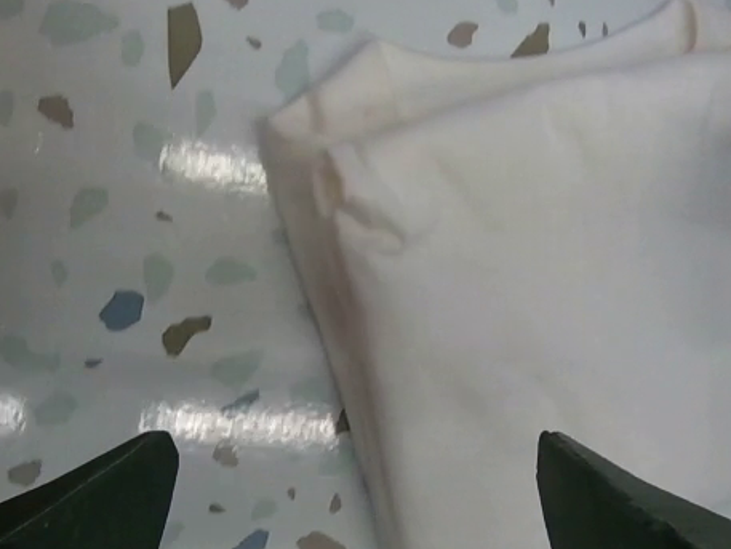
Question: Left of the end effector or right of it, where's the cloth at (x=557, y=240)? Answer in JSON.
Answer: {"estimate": "right"}

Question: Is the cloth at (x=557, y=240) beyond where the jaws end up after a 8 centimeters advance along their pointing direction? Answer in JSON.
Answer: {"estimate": true}

